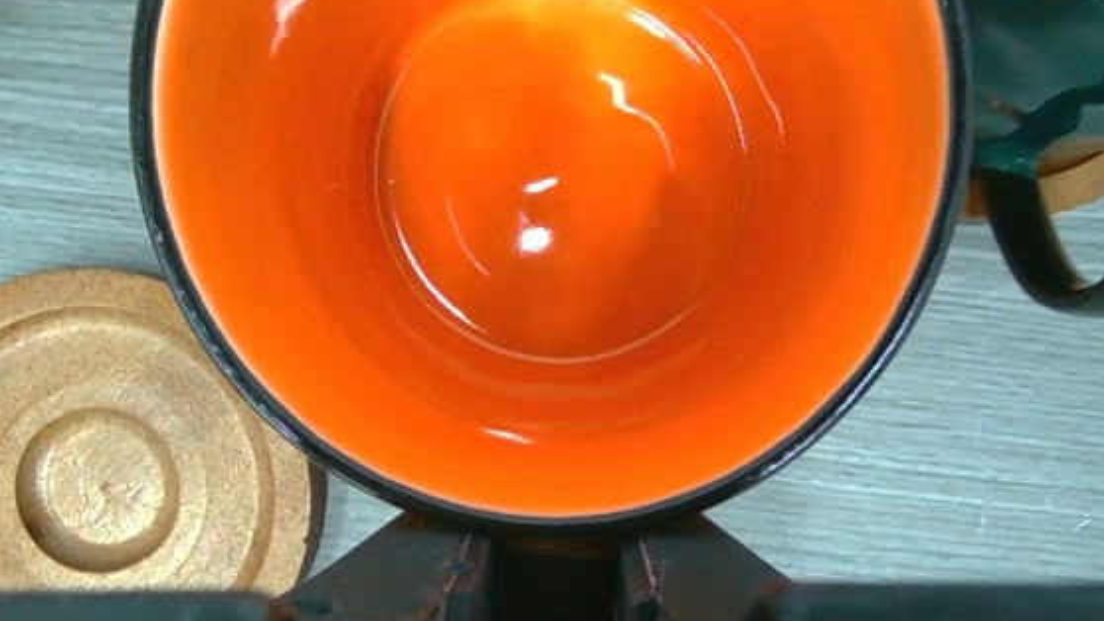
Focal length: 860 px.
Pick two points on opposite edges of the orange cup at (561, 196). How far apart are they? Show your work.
Physical size ≈ 8.6 cm
Endpoints: (143, 196), (958, 196)
Apparent size = 958 - 143 = 815 px
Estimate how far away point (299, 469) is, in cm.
20.5
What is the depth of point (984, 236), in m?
0.21
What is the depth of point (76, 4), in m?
0.21
